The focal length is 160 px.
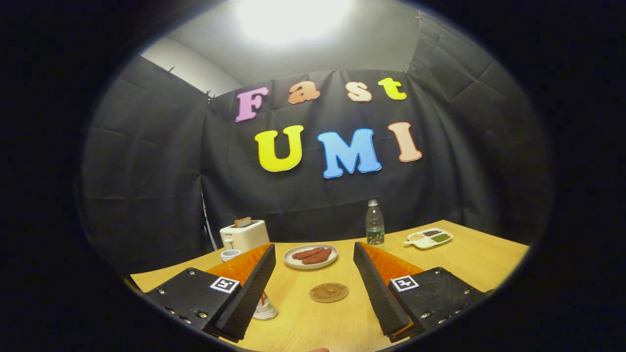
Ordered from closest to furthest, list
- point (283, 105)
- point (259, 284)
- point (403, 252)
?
point (259, 284) → point (403, 252) → point (283, 105)

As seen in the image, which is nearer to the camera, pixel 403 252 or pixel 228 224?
pixel 403 252

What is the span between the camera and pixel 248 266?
0.316 ft

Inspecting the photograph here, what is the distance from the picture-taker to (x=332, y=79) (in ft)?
3.06

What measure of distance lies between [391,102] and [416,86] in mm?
332

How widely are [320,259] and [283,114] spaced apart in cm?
93.8

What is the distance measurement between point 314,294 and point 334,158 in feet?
2.43

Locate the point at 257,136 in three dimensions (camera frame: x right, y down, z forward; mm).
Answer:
(-364, -323, 908)

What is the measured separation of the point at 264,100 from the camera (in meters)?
0.95

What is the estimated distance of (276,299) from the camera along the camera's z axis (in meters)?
0.25

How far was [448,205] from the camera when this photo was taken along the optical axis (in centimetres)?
72.6

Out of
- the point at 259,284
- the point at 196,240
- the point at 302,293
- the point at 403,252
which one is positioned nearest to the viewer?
the point at 259,284

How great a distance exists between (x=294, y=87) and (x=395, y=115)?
723mm

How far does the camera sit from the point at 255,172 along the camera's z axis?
34.50 inches

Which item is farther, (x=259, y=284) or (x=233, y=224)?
(x=233, y=224)

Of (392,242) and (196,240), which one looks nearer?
(392,242)

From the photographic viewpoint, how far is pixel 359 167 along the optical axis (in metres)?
0.85

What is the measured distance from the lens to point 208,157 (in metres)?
0.87

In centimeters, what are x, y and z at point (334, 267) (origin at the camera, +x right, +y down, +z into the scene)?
(5.2, 28.9, 41.3)

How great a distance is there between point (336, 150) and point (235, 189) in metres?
0.63

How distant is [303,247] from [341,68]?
147.7 centimetres

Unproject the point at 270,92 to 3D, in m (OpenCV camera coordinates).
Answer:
(-0.342, -0.755, 0.963)

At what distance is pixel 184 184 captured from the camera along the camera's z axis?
0.72 metres
